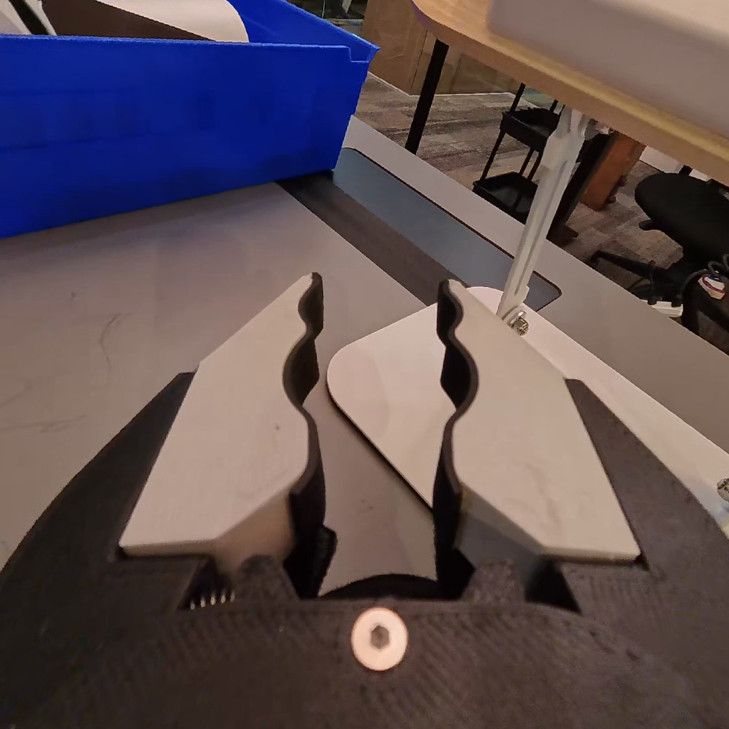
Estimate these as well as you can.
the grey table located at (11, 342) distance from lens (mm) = 207
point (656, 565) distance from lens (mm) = 62
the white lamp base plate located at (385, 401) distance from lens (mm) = 228
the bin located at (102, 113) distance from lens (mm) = 227
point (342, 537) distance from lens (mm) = 183
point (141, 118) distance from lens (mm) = 242
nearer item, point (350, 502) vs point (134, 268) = point (350, 502)
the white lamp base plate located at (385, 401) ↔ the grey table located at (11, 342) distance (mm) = 171
